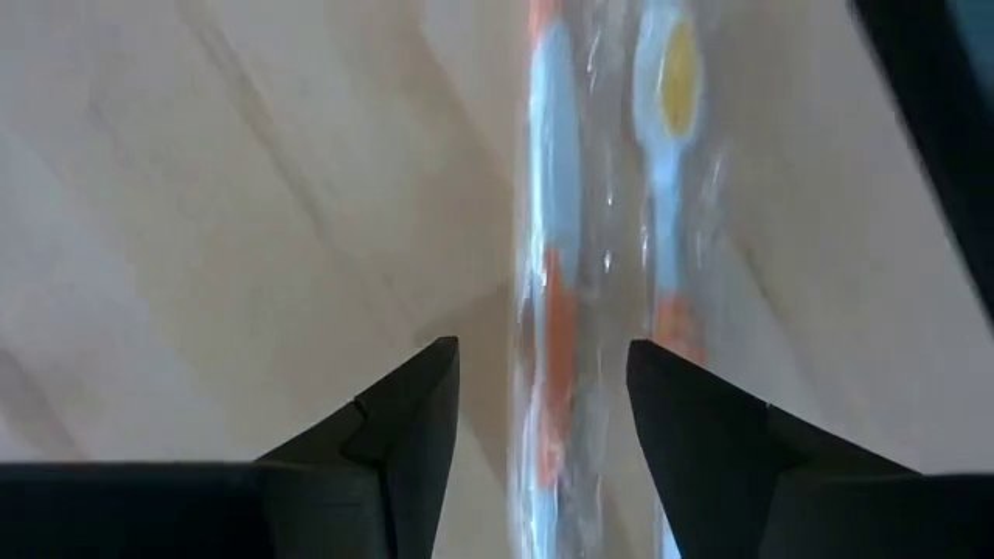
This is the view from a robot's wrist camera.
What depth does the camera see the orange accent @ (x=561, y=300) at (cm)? 12.6 cm.
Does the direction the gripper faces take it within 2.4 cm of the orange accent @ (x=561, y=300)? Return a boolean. True
